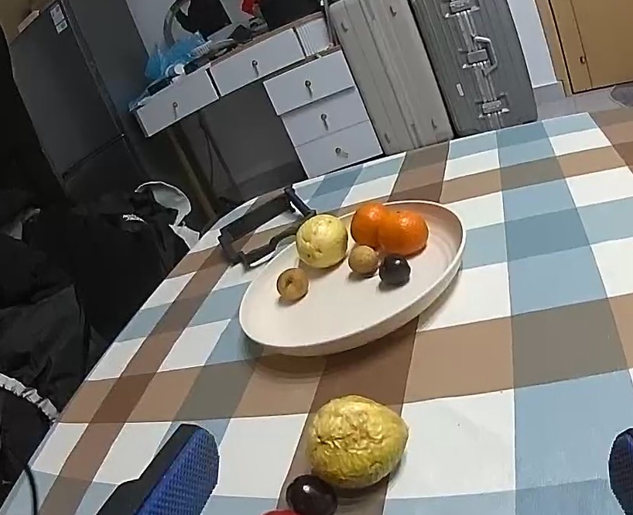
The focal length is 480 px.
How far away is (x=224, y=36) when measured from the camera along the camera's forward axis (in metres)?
2.45

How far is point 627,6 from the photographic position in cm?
200.2

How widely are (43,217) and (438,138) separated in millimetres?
1583

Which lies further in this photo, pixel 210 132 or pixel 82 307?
pixel 210 132

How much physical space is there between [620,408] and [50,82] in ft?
9.83

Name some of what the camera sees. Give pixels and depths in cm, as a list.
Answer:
- plate (267,313): 45.0 cm

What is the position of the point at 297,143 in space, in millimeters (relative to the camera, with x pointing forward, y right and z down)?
(2241, -102, -542)

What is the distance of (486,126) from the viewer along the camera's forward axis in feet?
6.16

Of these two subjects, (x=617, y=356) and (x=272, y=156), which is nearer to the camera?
(x=617, y=356)

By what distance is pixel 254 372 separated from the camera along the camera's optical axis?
0.39 m

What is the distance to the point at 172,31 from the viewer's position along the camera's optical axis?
270.7cm

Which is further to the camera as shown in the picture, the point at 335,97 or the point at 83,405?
the point at 335,97

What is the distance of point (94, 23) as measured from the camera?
237.9 cm

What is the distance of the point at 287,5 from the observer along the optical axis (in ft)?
6.44

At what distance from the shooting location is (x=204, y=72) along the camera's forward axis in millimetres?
2169

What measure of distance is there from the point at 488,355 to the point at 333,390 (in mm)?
113

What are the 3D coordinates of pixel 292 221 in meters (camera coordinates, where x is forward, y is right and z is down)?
(0.676, -0.034, -0.051)

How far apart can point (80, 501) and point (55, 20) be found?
108.31 inches
